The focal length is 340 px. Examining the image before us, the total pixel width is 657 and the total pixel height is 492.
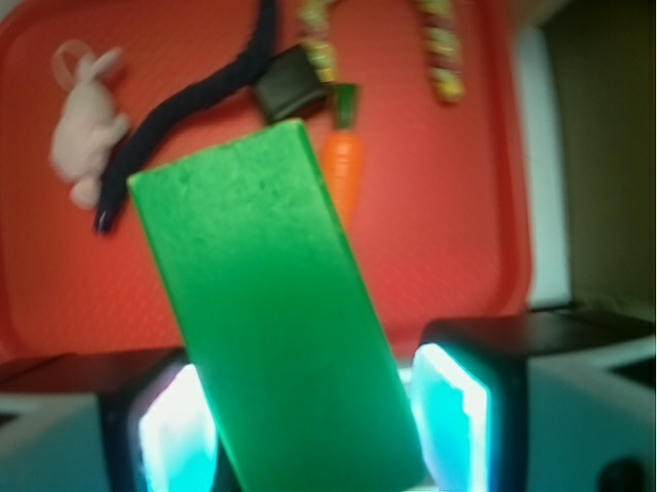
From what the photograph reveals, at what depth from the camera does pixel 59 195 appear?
228mm

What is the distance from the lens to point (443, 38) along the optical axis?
22.2 centimetres

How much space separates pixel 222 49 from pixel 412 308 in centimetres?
22.5

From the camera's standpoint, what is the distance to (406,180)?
235 mm

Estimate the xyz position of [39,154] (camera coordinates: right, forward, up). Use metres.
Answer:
(-0.195, 0.227, 0.069)

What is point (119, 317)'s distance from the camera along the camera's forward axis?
0.234 metres

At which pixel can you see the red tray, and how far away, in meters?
(451, 206), 0.238 meters

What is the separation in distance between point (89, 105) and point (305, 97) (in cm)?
13.7

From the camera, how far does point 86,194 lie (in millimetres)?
214

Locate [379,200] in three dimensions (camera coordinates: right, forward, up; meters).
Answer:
(0.047, 0.235, 0.035)

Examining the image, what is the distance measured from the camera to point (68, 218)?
0.752 feet

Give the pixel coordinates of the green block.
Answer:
(278, 306)

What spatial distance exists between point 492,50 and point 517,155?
77mm

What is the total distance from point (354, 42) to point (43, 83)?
0.226m

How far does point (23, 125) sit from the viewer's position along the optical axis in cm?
22.6

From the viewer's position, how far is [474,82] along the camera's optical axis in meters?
0.235
